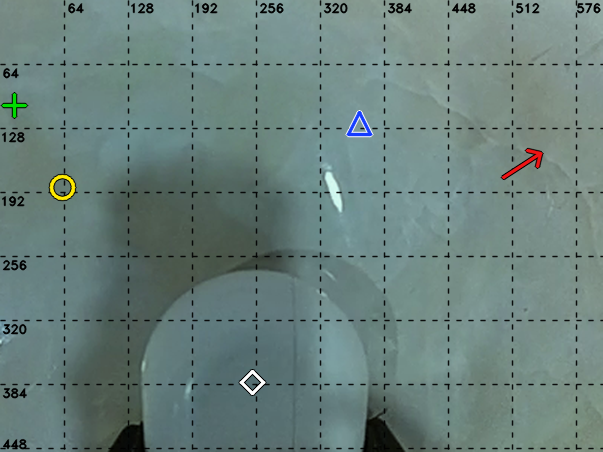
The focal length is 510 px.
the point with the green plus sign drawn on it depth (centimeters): 9
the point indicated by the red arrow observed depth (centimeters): 11
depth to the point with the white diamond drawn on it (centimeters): 8
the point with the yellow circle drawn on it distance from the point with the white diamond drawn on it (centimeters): 5
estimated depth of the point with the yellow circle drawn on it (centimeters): 10
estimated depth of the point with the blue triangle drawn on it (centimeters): 10
